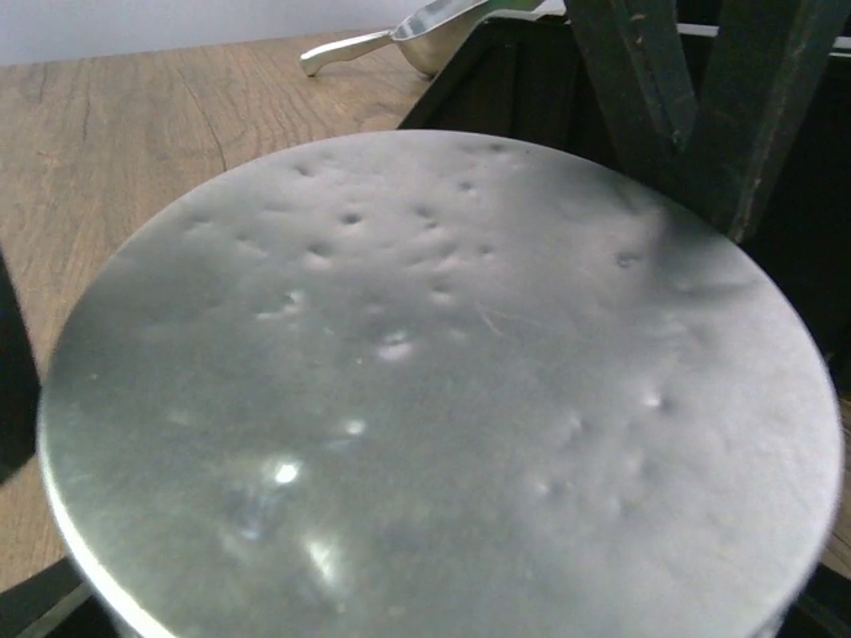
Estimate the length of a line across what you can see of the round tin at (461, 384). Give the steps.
Real size ≈ 7.7 cm
Opposite edges: (45, 384), (830, 384)
Size in the image = 830 − 45 = 785 px
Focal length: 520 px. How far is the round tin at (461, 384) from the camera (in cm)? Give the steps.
Depth = focal length × real size / size in the image = 520 × 7.7 / 785 = 5.1 cm
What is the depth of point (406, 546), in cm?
3.9
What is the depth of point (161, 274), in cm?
6.2
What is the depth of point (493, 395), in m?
0.050
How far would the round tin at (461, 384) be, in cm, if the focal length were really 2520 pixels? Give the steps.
Depth = focal length × real size / size in the image = 2520 × 7.7 / 785 = 24.7 cm
